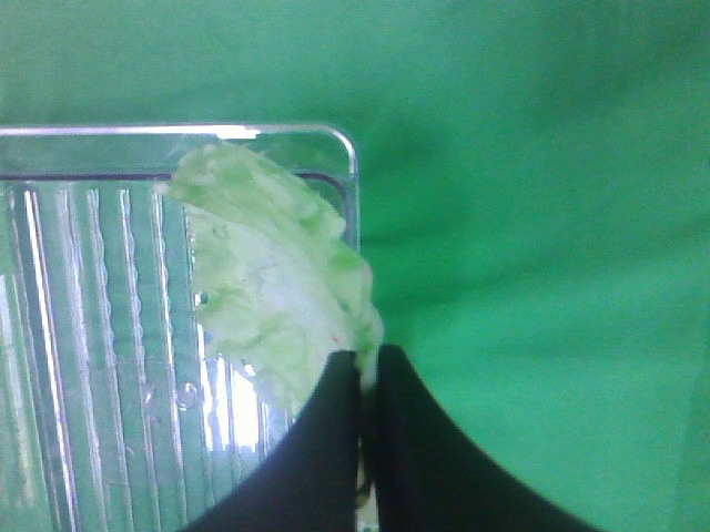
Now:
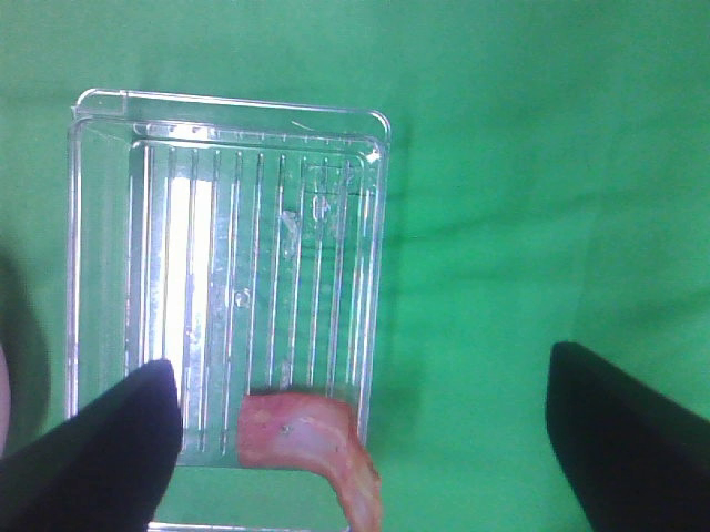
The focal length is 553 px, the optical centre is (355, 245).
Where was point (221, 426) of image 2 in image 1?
out of view
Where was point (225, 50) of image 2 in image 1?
[118, 38]
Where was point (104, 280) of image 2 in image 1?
[2, 379]
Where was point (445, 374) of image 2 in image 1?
hidden
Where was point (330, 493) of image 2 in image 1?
out of view
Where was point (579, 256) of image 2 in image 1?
[700, 312]
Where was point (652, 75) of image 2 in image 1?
out of view
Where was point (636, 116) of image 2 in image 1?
out of view
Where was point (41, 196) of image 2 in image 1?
out of view
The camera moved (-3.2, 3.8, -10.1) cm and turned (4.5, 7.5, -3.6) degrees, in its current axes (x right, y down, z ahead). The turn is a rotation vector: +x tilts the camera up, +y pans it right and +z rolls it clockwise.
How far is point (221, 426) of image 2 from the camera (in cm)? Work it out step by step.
Match in image 1: out of view, so can't triangulate
Depth by eye ≈ 29.9 cm
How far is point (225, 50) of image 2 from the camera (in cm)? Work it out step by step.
Match in image 1: (118, 38)
Lens distortion: small
With the camera's turn undone = (118, 38) rotated by (-4.5, -7.5, 3.6) degrees = (48, 57)
Parallax in x = 48 - 225 = -177 px
Pixels from centre = 48 - 355 = -307 px
Depth = (focal length × move right - pixels from centre × move ahead) / parallax = (553 × (-3.2) - (-307) × (-10.1)) / (-177) = (-1769.6 - 3100.7) / (-177) = -4870.3 / (-177) = 27.5 cm
